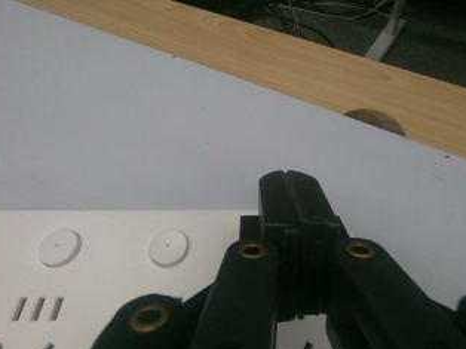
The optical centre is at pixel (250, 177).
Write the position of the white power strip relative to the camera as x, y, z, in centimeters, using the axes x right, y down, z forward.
-7.7, 3.4, 11.8
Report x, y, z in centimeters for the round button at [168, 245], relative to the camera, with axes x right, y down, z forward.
-3.1, 2.6, 12.4
